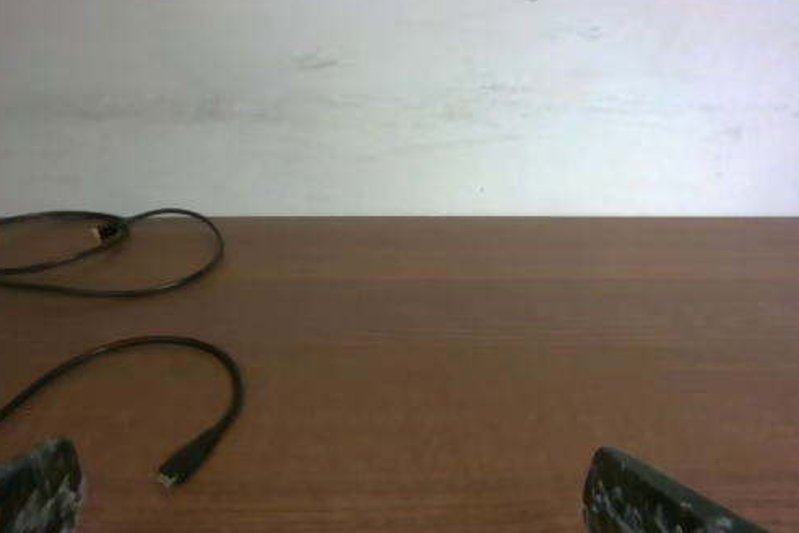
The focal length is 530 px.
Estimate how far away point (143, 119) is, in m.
0.580
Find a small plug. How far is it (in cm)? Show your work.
Location: (185, 460)
Opposite edges: (162, 484), (216, 430)
Apparent span = sqrt((216 - 162)^2 + (484 - 430)^2) = 76 px
Real span ≈ 4.5 cm
Distance = focal length * real span / apparent span = 530 * 4.5 / 76 = 31.4 cm
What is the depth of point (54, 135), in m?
0.592
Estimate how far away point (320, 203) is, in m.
0.621
